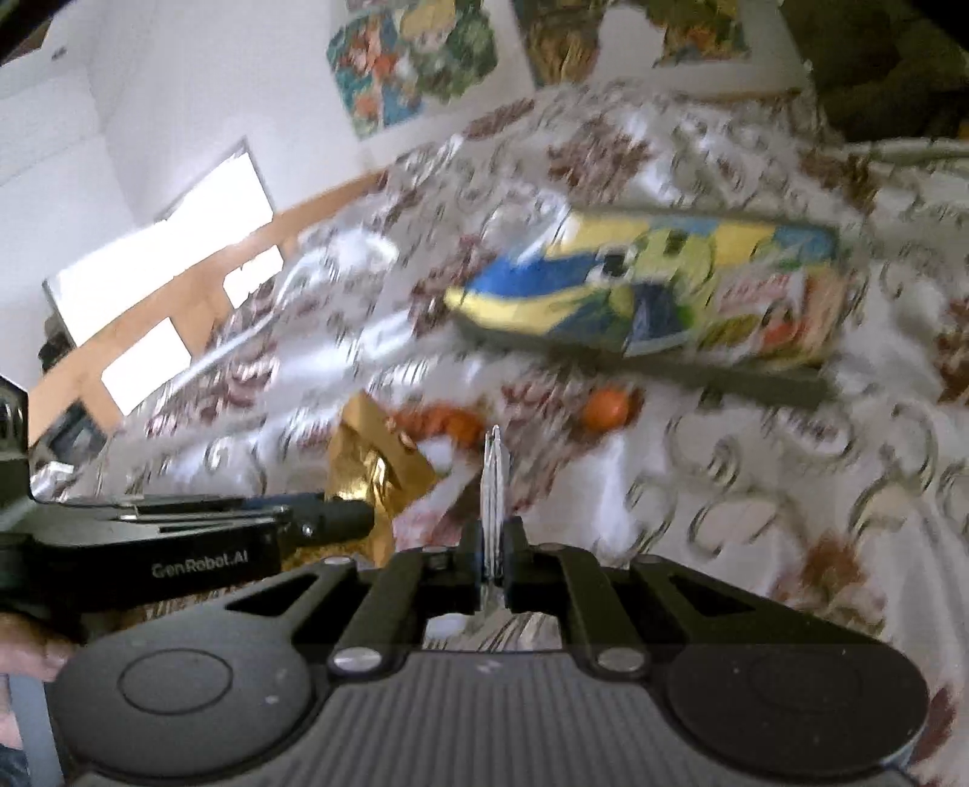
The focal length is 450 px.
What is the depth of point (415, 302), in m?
0.519
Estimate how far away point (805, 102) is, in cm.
54.6
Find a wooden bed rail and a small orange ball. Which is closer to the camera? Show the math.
Wooden bed rail: pixel (193, 299), depth ≈ 57.3 cm
Small orange ball: pixel (607, 411), depth ≈ 30.5 cm
Compare the depths: 30.5 < 57.3
Closer to the camera: small orange ball
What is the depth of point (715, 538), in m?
0.210
